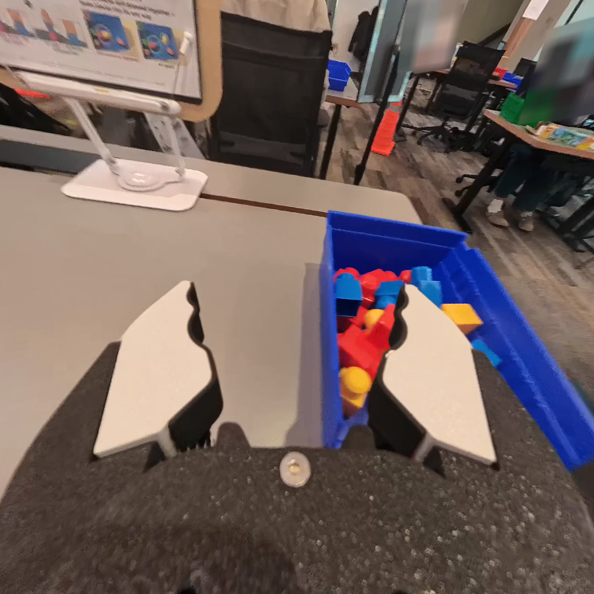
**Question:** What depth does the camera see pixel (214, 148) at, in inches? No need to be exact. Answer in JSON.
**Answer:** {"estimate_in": 46}

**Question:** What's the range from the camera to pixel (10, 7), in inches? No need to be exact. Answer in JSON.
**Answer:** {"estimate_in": 12}

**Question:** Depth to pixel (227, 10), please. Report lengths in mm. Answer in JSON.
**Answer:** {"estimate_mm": 886}

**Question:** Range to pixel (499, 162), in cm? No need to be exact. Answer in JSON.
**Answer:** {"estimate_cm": 189}

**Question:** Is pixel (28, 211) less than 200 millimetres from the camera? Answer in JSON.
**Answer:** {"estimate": false}

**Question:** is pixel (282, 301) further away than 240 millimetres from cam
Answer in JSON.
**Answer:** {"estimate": true}

